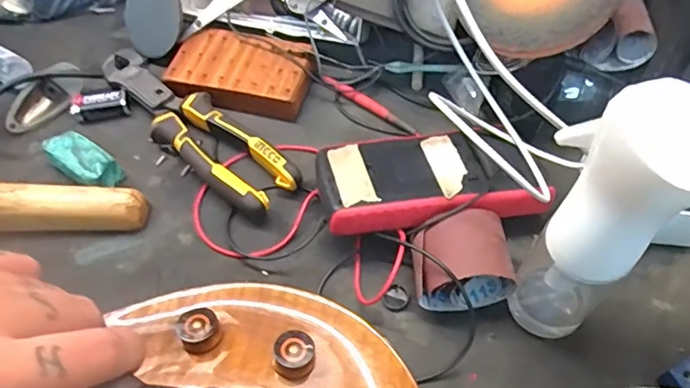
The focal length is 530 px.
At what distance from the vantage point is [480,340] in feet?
1.194

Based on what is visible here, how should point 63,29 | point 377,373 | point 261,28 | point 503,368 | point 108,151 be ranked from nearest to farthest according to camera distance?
1. point 377,373
2. point 503,368
3. point 108,151
4. point 261,28
5. point 63,29

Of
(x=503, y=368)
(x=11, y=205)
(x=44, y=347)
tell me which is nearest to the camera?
(x=44, y=347)

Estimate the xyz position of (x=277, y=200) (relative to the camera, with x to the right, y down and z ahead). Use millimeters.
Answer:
(-54, 7, 434)

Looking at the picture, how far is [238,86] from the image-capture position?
1.547ft

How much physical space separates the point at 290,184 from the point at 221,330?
0.463 ft

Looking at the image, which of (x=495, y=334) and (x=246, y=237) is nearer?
(x=495, y=334)

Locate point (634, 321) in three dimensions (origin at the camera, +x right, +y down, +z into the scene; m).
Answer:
(0.208, 0.092, 0.369)

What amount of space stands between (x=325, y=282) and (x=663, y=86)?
0.812 feet

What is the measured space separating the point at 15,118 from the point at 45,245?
0.128 meters

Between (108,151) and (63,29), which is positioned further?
(63,29)

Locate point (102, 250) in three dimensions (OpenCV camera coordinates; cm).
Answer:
(-18.5, 4.4, 41.0)

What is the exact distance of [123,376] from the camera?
22.8cm

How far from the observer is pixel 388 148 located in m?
0.416

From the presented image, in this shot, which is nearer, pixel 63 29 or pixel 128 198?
pixel 128 198

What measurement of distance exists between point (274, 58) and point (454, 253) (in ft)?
0.837

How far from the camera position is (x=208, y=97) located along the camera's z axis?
46.9 centimetres

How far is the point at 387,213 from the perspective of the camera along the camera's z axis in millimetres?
371

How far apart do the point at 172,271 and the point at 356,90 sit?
0.718ft

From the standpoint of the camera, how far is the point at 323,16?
0.494 meters

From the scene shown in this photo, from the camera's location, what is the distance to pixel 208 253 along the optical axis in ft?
1.338

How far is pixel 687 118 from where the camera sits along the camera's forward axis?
0.229m

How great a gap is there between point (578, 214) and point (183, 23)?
0.385 meters
